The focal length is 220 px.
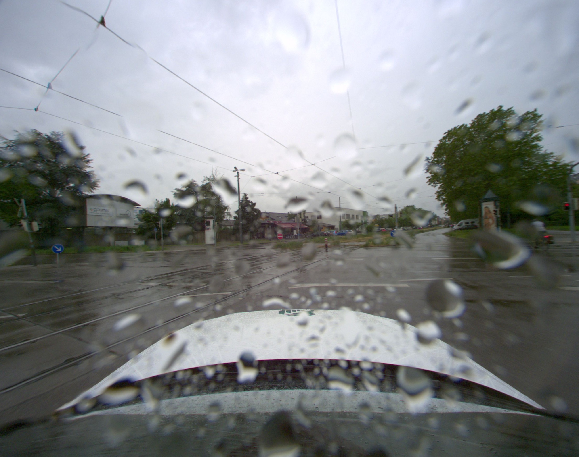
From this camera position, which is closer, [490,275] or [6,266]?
[490,275]

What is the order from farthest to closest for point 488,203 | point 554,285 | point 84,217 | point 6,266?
point 84,217, point 488,203, point 6,266, point 554,285

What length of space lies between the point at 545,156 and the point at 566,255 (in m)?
26.3

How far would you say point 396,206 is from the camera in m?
21.3

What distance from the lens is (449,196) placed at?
37.4 metres

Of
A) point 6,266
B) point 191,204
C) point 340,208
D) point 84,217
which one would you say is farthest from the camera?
point 340,208

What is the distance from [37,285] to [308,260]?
16.4m

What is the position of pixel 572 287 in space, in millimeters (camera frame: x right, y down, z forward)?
(5899, 1264, 4586)

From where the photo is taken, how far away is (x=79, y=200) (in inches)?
1419

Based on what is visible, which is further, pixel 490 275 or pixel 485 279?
pixel 490 275

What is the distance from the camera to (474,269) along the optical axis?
6824 millimetres

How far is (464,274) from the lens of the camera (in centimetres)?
623

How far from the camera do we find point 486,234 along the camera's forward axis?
24181 millimetres

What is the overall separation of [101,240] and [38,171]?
473 inches

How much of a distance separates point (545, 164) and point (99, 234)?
6329 centimetres

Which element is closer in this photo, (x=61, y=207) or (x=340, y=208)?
(x=61, y=207)

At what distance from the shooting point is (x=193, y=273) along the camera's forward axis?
8.74 meters

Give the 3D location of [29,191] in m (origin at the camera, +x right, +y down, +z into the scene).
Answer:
(-31.48, -4.20, 25.80)

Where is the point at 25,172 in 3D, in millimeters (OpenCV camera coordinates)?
(-36985, -7491, 29921)

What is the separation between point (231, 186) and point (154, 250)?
18911 millimetres

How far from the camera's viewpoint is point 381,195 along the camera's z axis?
18.1 meters

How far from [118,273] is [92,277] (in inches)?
33.1

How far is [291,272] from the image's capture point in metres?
7.85
